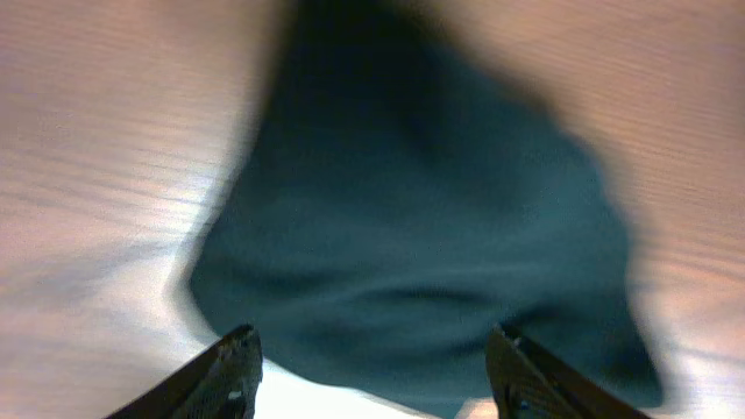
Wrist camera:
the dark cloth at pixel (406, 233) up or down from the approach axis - Down.
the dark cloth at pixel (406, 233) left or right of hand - Right.
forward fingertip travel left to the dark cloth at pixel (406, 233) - 112 mm.
